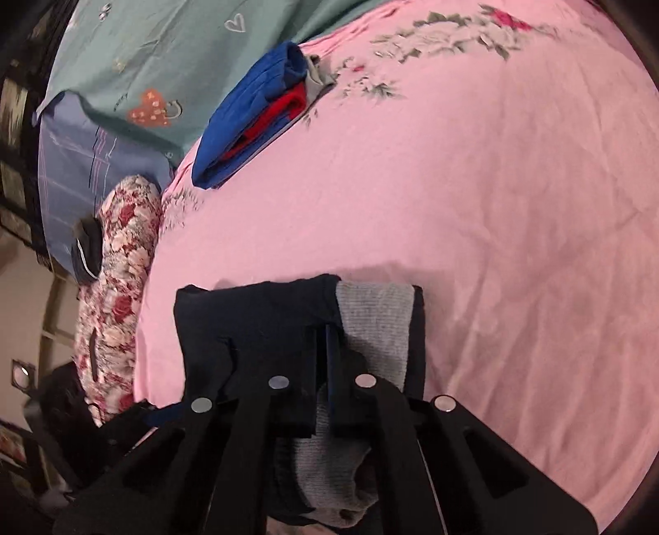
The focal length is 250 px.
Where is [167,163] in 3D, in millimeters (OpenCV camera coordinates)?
(-460, -304, 579)

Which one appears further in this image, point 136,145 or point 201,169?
point 136,145

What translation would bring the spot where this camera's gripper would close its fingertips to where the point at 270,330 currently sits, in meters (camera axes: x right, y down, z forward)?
(-0.036, 0.002, 0.021)

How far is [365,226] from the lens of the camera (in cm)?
17.6

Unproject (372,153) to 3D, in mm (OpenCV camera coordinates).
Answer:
(38, -97, 195)

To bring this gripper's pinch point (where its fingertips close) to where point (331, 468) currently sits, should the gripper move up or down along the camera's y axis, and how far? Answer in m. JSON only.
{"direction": "down", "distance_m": 0.057}

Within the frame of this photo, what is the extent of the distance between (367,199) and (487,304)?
0.11 metres

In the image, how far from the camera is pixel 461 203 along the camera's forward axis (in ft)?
0.44

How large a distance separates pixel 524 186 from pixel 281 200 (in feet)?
0.72

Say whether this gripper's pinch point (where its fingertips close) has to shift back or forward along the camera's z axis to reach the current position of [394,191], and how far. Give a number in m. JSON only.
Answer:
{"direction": "forward", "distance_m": 0.040}

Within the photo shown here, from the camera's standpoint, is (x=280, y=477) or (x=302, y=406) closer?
(x=302, y=406)

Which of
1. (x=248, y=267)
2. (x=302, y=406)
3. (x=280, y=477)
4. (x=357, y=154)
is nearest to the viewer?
(x=302, y=406)

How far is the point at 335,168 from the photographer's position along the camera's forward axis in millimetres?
218

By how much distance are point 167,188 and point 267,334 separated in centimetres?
69.2

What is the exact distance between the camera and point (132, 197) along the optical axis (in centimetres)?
55.1

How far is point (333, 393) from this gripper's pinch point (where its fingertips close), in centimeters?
5.3

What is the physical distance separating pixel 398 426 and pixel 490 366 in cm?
6.7

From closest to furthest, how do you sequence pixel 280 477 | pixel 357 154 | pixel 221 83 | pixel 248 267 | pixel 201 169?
pixel 280 477 < pixel 357 154 < pixel 248 267 < pixel 201 169 < pixel 221 83

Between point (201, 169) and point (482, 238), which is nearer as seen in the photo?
point (482, 238)

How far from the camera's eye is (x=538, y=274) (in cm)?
9.2

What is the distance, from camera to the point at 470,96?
0.15 metres

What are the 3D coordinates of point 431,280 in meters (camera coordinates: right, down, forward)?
(0.058, 0.007, 0.132)

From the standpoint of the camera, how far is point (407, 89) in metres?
0.20

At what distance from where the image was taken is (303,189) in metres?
0.24

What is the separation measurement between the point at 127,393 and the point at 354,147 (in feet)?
2.14

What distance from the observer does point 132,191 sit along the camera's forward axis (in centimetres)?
55.4

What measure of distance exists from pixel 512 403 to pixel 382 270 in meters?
0.11
